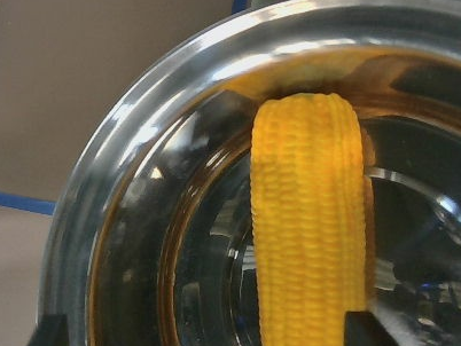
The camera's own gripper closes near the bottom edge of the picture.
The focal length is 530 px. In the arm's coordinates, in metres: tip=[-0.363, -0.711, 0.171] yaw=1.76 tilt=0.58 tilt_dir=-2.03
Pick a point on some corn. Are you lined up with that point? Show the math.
Corn: pixel (307, 180)
Spot straight below the gripper: (264, 314)
Error right in the image ≈ 0.022 m
Error up in the image ≈ 0.053 m
Image right, in the arm's axes = (cos(yaw), sin(yaw)) = (cos(1.76), sin(1.76)) = (-0.188, 0.982)
Image up, in the arm's axes = (-sin(yaw), cos(yaw)) = (-0.982, -0.188)
Move = error right · image right + error up · image up = 0.022 · (-0.188, 0.982) + 0.053 · (-0.982, -0.188) = (-0.056, 0.012) m
Goal = tip + move = (-0.363, -0.711) + (-0.056, 0.012) = (-0.419, -0.699) m
Distance to move = √((-0.056)² + 0.012²) = 0.057 m
Lined up (within 0.02 m)? 0.057 ≥ 0.02, so no
